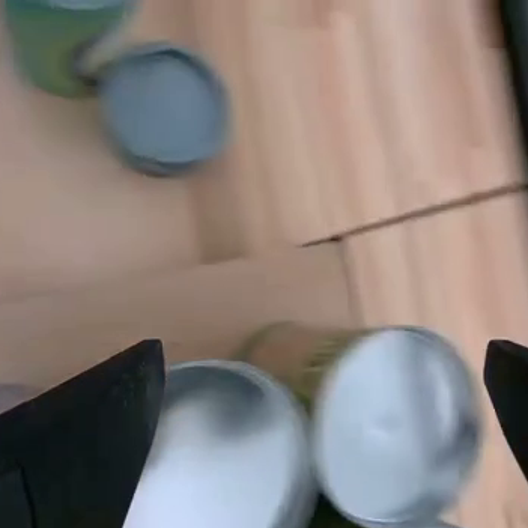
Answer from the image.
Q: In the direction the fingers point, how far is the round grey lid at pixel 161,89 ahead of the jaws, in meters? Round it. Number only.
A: 0.18
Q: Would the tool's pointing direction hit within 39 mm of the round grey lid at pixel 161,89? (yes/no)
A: no
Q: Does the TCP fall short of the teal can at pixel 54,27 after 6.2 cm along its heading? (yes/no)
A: yes
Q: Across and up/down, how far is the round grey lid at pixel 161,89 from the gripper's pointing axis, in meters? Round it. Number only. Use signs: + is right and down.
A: (-0.08, -0.06)
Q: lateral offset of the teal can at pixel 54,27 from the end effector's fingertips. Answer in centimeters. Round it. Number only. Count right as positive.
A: -11
